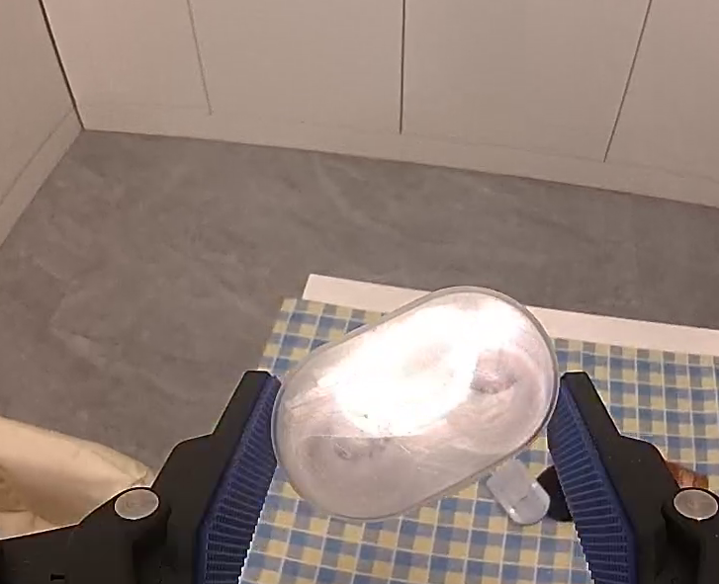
[request] closer one? pixel (x=107, y=467) / pixel (x=499, y=125)
[reply] Pixel (x=107, y=467)
[request] Please report the distance between the lens and pixel (x=377, y=375).
[reply] 12.2 centimeters
[request] Does the camera see pixel (x=587, y=10) at a greater distance than pixel (x=687, y=149)? Answer yes or no.
[reply] No
[request] Depth estimate for pixel (x=549, y=272), please.
[reply] 120.8 centimeters
[request] Is pixel (x=360, y=118) out past 98 centimeters from the camera? Answer yes or no.
[reply] Yes
[request] Give the 3D distance separating pixel (x=360, y=118) and pixel (x=587, y=10).
[reply] 56.0 centimeters
